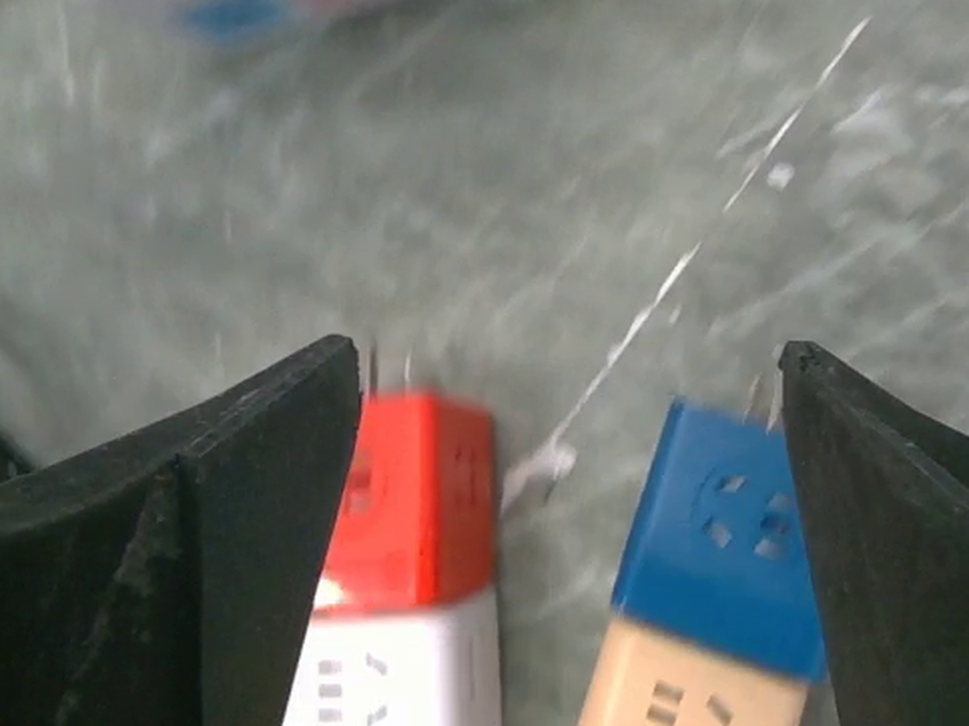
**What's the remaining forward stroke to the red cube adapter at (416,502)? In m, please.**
about 0.021 meters

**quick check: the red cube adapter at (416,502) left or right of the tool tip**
left

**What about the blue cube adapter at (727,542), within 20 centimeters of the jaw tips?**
yes

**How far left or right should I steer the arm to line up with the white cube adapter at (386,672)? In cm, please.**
5.5 centimeters to the left

